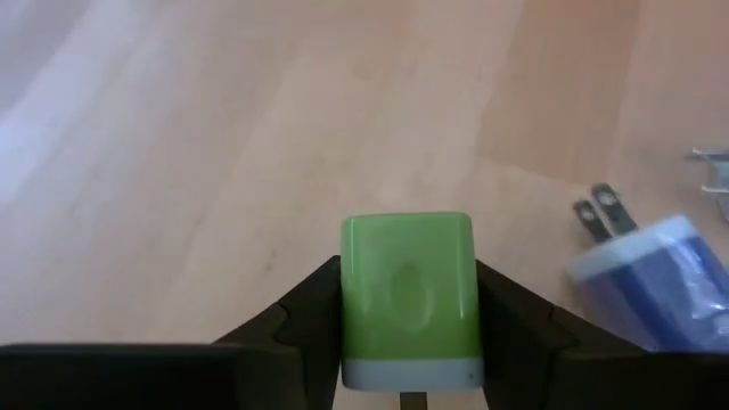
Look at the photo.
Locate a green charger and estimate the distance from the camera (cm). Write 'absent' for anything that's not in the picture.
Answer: (407, 298), 8.2 cm
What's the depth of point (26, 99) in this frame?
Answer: 19.7 cm.
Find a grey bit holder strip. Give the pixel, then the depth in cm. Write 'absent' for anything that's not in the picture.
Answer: absent
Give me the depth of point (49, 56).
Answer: 20.7 cm.
